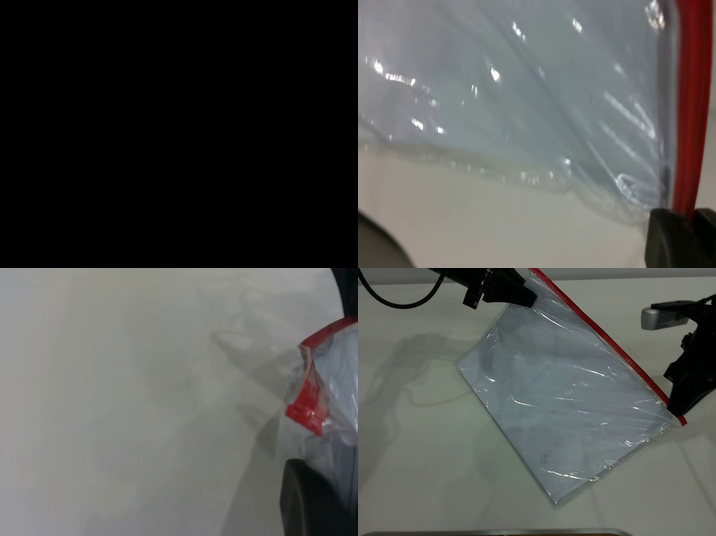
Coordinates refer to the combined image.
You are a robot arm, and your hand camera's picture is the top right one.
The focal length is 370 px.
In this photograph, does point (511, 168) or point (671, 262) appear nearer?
point (671, 262)

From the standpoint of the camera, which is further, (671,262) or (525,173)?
(525,173)

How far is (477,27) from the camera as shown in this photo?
176 millimetres

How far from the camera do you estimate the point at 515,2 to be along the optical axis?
6.56 inches

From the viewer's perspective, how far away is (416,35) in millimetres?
187

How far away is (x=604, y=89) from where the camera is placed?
6.69 inches

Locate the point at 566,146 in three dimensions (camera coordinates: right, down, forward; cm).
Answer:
(1.5, 0.6, 18.5)

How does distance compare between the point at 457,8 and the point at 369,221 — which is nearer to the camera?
the point at 457,8

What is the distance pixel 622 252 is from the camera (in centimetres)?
19.4

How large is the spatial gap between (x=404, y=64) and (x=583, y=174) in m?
0.108

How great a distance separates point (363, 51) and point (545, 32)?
10.0 cm

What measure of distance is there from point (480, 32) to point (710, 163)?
119 millimetres

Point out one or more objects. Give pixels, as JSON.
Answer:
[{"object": "red zipper", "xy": [691, 109]}]

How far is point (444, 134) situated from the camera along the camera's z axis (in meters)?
0.203

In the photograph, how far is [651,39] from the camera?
0.517 ft

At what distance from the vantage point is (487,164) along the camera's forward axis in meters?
0.199

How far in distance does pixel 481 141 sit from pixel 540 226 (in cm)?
5.7

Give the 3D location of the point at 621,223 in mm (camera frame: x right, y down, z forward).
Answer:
(43, 45, 190)
